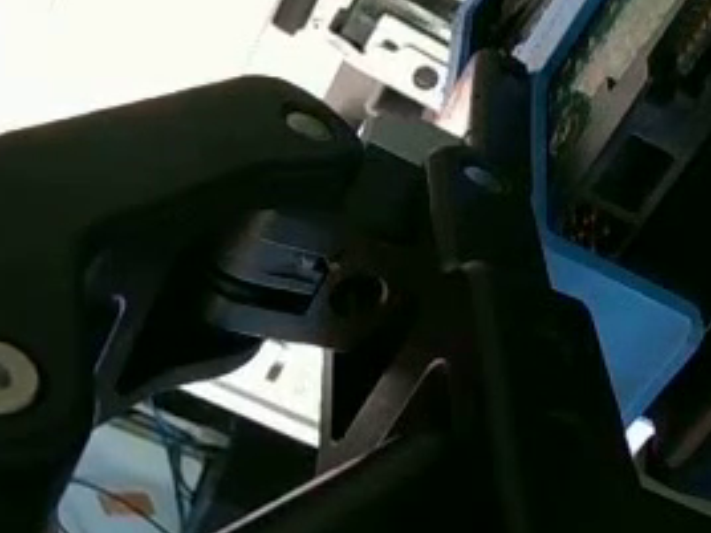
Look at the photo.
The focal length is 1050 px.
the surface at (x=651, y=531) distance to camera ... 0.077m
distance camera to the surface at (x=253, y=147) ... 0.106m
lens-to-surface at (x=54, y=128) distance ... 0.098m
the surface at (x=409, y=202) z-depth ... 0.119m
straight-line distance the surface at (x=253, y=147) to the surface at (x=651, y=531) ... 0.054m
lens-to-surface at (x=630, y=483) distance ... 0.081m
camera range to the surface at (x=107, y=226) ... 0.090m
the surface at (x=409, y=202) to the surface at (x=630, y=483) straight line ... 0.048m
